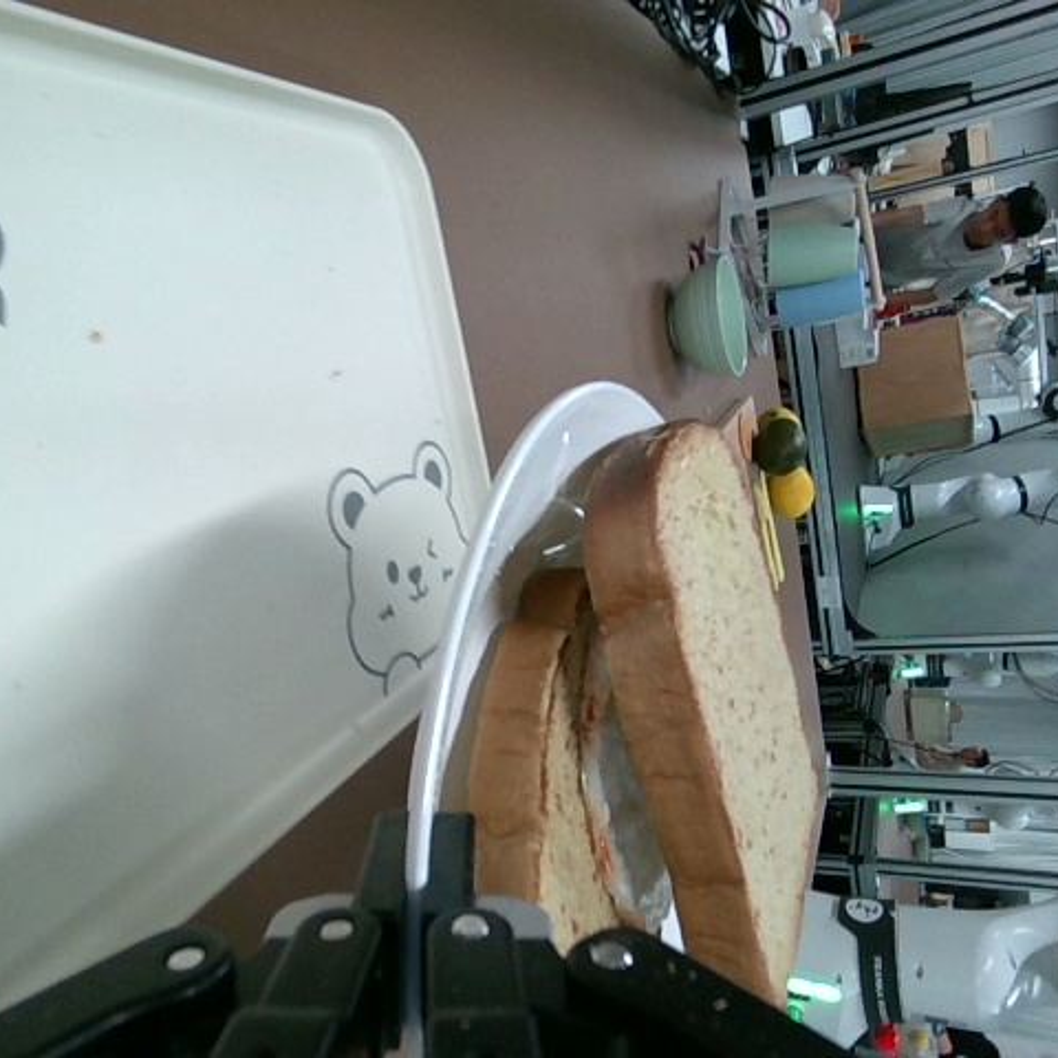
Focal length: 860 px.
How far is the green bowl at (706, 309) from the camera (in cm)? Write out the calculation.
True span ≈ 10.0 cm
Edges: (703, 266), (711, 372)
Apparent span = √((711 - 703)² + (372 - 266)²) = 106 px
Depth = focal length × true span / apparent span = 860 × 10.0 / 106 = 81.1 cm
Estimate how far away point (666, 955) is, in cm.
11.0
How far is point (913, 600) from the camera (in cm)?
226.5
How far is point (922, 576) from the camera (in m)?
2.368
